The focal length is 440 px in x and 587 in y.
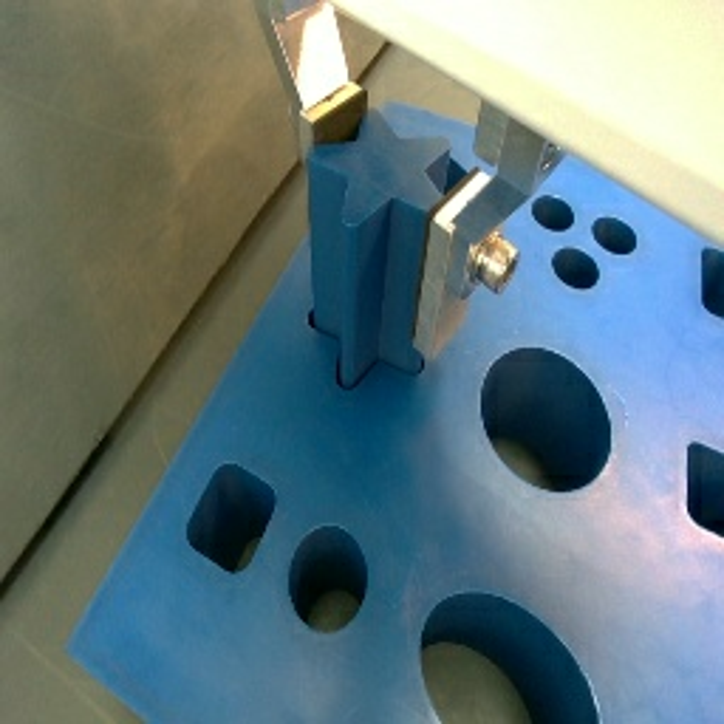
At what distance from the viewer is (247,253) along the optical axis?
0.840ft

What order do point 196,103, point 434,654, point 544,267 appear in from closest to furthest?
point 434,654, point 544,267, point 196,103

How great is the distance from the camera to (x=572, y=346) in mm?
157

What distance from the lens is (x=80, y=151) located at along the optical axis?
199mm

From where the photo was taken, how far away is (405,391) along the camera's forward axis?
0.15m

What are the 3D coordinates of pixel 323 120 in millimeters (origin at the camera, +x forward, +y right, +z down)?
(124, -8, -51)

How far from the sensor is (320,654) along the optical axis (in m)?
0.11

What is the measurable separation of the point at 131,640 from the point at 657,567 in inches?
5.65

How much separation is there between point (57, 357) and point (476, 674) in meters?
0.19

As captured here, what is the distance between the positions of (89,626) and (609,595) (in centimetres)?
14.0

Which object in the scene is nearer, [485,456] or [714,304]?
[485,456]

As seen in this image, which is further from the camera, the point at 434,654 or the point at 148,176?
the point at 148,176

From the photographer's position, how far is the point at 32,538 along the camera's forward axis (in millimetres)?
175

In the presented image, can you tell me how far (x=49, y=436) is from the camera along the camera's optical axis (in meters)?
0.18

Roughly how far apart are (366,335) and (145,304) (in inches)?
5.05

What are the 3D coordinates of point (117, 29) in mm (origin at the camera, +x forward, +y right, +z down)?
(215, -116, -123)

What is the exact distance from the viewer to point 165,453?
198 millimetres

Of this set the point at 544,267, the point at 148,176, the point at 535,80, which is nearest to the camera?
the point at 535,80

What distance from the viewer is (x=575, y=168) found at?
20.3 centimetres

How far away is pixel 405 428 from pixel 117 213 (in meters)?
0.16

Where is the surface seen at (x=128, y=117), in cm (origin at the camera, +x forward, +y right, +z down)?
(21.5, -11.0, -9.1)

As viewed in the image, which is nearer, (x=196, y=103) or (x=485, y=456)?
(x=485, y=456)

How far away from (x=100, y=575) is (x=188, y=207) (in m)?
0.14
